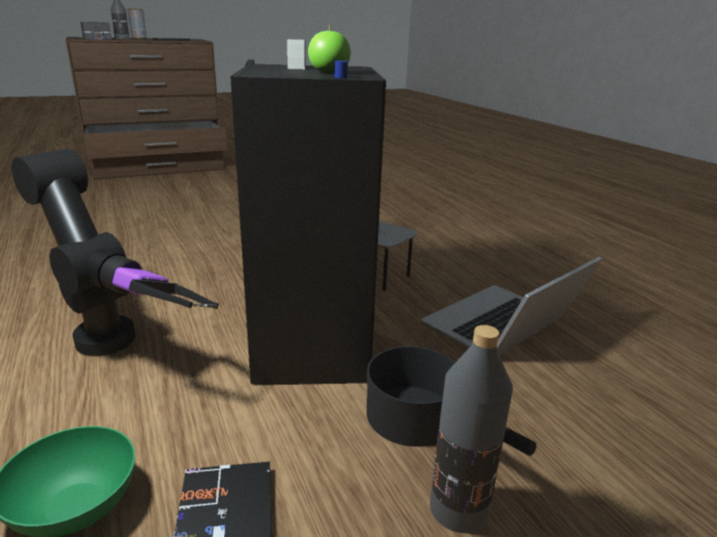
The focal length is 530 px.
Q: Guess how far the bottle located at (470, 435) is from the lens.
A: 69.0 cm
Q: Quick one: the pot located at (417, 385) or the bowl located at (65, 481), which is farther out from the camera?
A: The pot
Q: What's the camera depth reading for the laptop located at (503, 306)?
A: 135.7 cm
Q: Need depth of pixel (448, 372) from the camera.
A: 71.2 cm
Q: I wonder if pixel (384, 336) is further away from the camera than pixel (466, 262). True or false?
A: False
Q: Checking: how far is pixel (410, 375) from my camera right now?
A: 105.1 cm
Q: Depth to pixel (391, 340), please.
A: 122.0 cm
